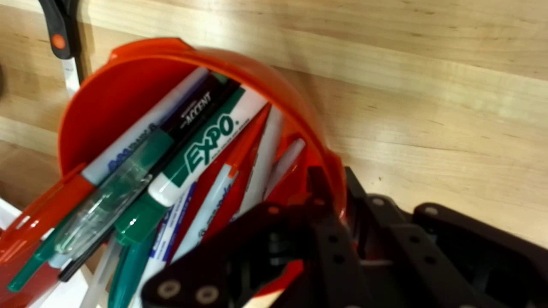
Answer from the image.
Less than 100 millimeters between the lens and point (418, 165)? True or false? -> False.
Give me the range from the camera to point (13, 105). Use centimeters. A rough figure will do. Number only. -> 29
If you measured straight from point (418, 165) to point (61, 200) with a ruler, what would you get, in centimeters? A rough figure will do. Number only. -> 22
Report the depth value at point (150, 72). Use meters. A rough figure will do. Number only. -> 0.17
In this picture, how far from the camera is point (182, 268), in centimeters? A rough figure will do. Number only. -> 9
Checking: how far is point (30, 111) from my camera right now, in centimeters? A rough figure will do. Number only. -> 29
